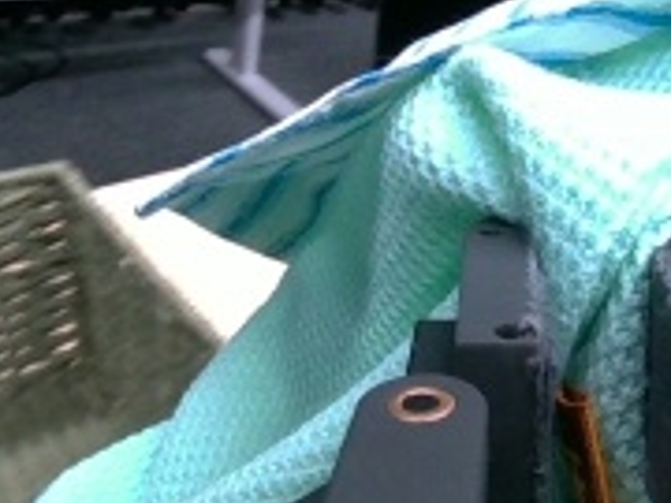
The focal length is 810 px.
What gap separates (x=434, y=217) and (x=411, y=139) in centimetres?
1.1

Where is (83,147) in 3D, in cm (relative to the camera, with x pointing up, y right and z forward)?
(22.1, -51.1, 183.9)

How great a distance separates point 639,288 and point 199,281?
1.378 feet

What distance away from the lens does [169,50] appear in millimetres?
2239

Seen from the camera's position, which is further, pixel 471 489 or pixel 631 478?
pixel 631 478

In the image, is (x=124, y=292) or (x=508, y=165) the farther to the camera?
(x=124, y=292)

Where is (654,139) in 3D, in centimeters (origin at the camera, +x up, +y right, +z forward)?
(1.3, 3.7, 9.0)

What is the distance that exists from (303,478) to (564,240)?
0.04m

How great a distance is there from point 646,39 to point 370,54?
243.9 centimetres

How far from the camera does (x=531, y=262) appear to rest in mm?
92

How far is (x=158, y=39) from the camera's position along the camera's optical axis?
2.28 meters

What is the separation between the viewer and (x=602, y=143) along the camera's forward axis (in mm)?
91

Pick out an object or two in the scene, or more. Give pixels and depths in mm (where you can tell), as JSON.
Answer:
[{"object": "green cloth", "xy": [505, 210], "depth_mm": 100}, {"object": "striped cloth", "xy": [337, 162]}]

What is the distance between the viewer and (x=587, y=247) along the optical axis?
0.09 metres

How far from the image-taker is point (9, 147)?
5.908 feet

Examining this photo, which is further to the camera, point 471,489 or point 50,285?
point 50,285

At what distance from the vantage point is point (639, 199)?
88 millimetres

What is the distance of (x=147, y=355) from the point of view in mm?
342
